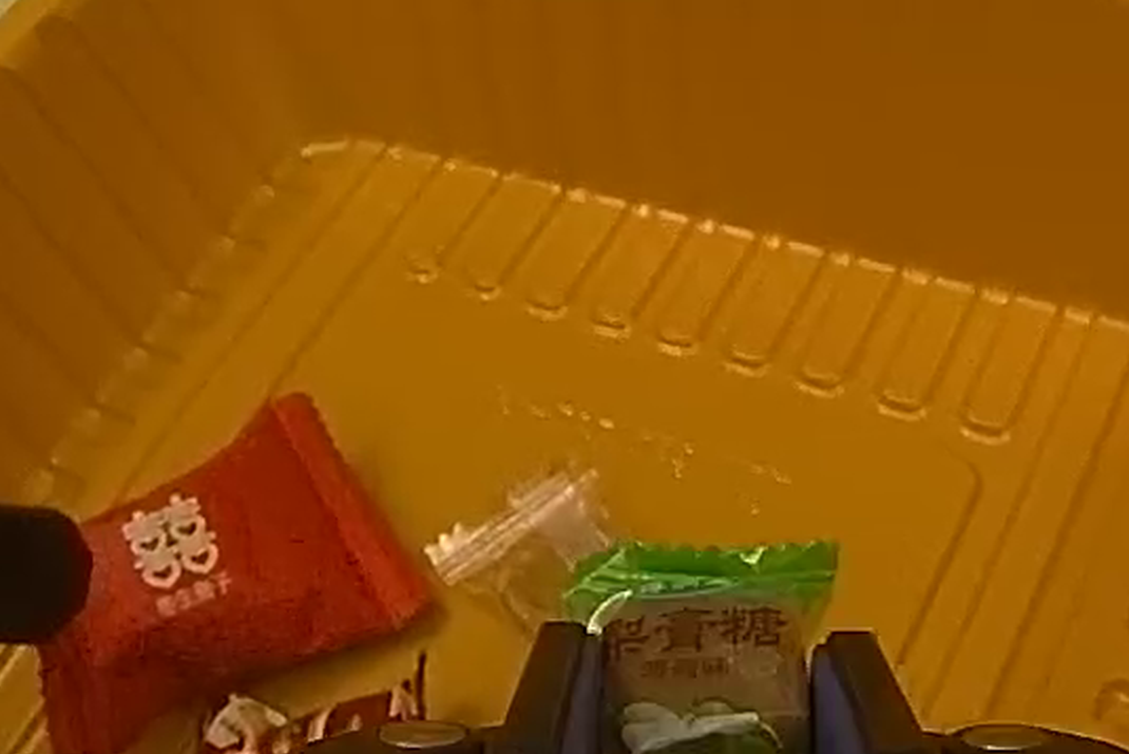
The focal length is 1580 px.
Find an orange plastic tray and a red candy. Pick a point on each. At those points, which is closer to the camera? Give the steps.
Orange plastic tray: pixel (1066, 271), depth: about 27.2 cm
Red candy: pixel (245, 567), depth: about 24.7 cm
Compare the depths: 24.7 < 27.2
Closer to the camera: red candy
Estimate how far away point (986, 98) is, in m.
0.261
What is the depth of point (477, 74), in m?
0.318
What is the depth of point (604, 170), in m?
0.314
